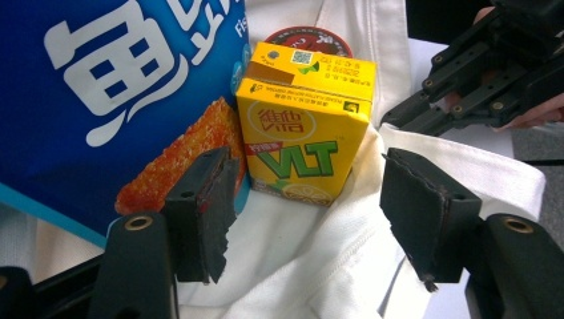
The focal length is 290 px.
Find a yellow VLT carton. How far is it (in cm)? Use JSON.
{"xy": [306, 89], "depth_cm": 13.6}
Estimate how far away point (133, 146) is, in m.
0.11
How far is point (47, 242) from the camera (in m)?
0.20
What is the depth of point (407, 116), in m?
0.21
